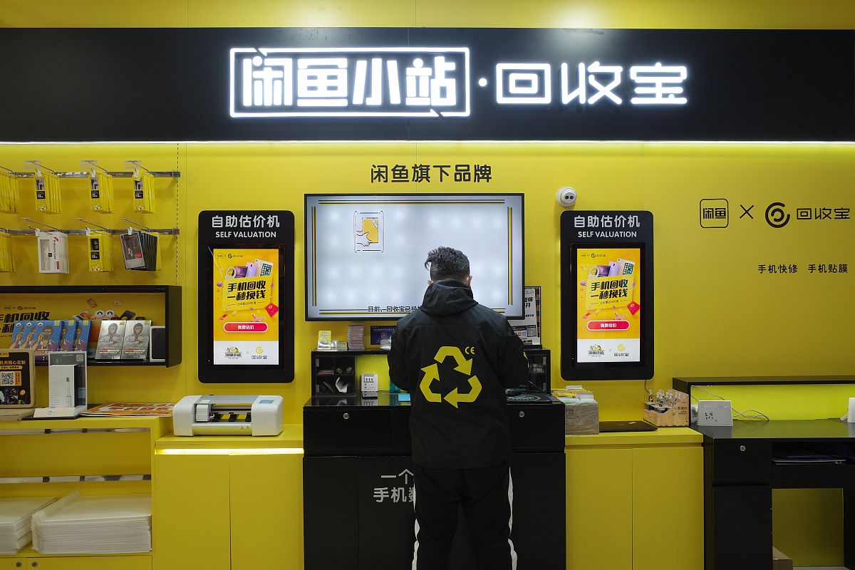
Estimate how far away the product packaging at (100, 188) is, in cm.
332.1
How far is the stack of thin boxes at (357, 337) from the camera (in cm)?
344.6
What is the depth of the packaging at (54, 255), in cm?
332.5
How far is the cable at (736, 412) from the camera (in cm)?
347.5
